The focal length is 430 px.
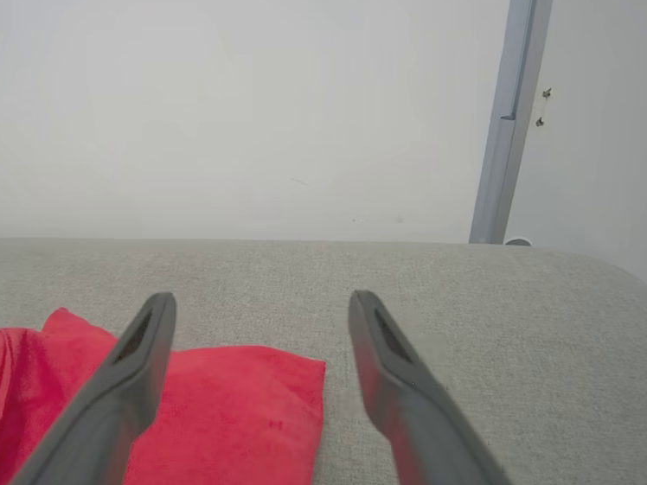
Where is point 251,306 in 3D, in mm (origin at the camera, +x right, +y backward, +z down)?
(-62, -365, 55)

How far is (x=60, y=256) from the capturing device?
0.451 meters

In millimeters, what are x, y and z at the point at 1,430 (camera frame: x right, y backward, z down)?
(-166, -197, 99)

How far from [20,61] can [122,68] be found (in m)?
0.158

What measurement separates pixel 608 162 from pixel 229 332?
1.987 ft

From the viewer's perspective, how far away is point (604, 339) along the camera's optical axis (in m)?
0.350

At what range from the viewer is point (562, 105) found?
62.2 cm

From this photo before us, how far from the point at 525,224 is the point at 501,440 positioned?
0.509 metres

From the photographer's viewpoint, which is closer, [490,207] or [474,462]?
[474,462]

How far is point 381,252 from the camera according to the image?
0.459 m

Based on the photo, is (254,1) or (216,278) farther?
(254,1)

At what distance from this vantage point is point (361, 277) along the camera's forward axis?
1.357ft

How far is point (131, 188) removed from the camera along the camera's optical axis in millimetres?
649

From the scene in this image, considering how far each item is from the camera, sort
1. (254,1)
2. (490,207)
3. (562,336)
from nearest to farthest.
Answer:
(562,336) < (254,1) < (490,207)

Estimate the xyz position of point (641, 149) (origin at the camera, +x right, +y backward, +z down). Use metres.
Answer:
(0.440, -0.653, -0.131)

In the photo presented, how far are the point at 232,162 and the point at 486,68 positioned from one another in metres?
0.363

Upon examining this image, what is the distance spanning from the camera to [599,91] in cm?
61.4

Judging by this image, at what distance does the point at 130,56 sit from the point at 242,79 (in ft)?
0.532

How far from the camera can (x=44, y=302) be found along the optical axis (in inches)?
14.45

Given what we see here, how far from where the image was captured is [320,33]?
54.6 centimetres

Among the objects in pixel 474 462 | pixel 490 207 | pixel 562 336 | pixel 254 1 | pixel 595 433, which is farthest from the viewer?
pixel 490 207

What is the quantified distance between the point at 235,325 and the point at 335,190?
35.6 cm
